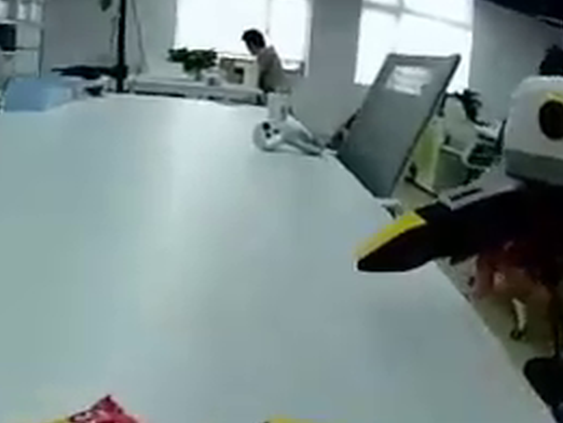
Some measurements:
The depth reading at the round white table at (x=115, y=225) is 37 cm.
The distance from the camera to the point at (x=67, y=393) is 17 cm.
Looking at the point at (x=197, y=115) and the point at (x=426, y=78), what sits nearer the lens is the point at (x=426, y=78).
